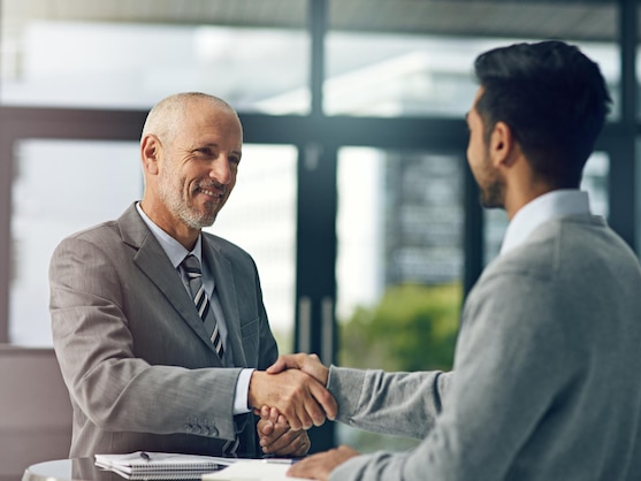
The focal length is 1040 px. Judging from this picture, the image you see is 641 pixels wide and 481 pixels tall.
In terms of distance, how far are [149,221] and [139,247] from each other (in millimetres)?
136

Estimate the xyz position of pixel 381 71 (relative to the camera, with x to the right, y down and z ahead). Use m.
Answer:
(0.31, -0.85, 5.25)

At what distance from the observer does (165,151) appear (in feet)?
7.76

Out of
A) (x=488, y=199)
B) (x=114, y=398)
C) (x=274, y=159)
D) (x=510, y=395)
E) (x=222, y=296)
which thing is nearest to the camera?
(x=510, y=395)

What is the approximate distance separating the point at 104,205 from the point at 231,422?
10.8 ft

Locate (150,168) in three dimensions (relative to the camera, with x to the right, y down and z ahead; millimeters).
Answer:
(-392, -165, 2388)

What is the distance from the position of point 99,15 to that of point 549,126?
4.00 meters

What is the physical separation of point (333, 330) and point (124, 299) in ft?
9.94

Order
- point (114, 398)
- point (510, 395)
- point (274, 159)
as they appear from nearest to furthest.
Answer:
point (510, 395) < point (114, 398) < point (274, 159)

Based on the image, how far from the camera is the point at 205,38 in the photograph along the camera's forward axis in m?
5.19

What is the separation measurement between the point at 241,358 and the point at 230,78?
3070 mm

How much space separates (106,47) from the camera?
16.8ft

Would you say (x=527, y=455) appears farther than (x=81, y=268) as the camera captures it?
No

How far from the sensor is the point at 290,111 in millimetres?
5154

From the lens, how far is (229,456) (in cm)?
214

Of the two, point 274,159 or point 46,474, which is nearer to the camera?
point 46,474

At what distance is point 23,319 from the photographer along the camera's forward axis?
16.5 feet

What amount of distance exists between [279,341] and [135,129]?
4.12 feet

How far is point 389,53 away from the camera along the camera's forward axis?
529cm

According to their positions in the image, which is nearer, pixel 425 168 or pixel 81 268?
pixel 81 268

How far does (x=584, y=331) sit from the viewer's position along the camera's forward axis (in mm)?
1365

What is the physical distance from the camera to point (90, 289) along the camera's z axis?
6.80ft

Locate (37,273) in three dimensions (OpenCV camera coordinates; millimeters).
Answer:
(-1372, 159, 5040)
